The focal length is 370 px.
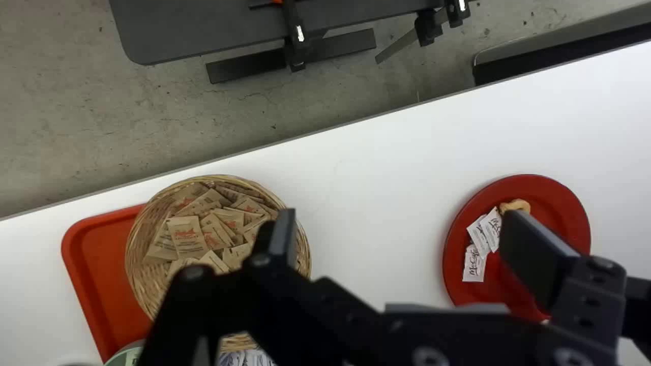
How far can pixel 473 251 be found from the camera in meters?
0.581

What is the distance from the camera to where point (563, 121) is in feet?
1.886

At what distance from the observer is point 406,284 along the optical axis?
585mm

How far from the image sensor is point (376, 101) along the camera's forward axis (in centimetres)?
130.9

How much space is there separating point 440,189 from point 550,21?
46.31 inches

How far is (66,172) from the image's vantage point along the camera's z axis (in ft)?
3.960

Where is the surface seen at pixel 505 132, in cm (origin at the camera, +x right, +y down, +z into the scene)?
(26.9, -7.9, 56.5)

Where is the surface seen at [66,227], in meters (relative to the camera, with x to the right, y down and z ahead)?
(-0.362, 0.060, 0.517)

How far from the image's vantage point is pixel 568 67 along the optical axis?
1.838ft

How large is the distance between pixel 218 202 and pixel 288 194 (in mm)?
101

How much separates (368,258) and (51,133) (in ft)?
3.809

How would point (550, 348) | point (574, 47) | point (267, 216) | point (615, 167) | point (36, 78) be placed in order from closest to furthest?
point (550, 348) < point (267, 216) < point (615, 167) < point (574, 47) < point (36, 78)

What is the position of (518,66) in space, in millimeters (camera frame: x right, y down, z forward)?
(576, -356, 1127)

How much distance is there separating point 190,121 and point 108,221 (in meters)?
0.781

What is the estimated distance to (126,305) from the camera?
54.1 cm

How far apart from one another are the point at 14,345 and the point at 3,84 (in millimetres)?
998

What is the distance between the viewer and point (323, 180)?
541mm

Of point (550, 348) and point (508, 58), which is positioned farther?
point (508, 58)

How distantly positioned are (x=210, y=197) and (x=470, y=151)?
0.381 m

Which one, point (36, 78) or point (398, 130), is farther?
point (36, 78)

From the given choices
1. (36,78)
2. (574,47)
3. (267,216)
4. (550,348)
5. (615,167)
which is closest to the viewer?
(550,348)

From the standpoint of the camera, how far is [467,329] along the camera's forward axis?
0.091 metres

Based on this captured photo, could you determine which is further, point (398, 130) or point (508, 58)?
point (508, 58)
